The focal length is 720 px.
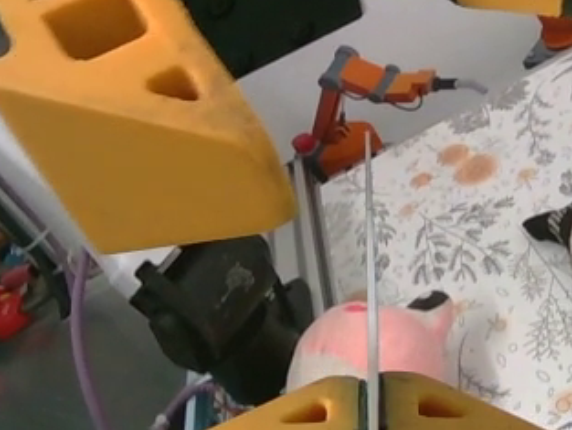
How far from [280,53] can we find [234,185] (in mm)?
85

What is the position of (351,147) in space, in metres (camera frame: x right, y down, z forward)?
(0.075, -0.076, 0.807)

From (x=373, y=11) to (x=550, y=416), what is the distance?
45.5 cm

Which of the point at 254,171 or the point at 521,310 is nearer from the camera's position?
the point at 254,171

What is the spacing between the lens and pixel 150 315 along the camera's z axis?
0.467 meters

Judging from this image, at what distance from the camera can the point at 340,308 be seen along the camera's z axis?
0.456 metres

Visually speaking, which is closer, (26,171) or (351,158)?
(26,171)

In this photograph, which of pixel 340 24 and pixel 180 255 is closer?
pixel 340 24

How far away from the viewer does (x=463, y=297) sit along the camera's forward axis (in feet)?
1.709

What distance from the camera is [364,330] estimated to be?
429mm

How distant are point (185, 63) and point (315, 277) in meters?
0.552

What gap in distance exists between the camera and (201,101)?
0.086m

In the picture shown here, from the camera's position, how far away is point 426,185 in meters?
0.644

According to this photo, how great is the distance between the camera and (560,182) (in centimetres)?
55.2

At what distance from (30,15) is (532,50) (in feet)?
2.457

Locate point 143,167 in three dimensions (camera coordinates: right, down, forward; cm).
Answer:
(-1.8, -0.6, 9.2)

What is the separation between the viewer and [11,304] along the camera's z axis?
34.05 inches

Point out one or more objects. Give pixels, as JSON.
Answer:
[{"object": "card", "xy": [371, 262]}]
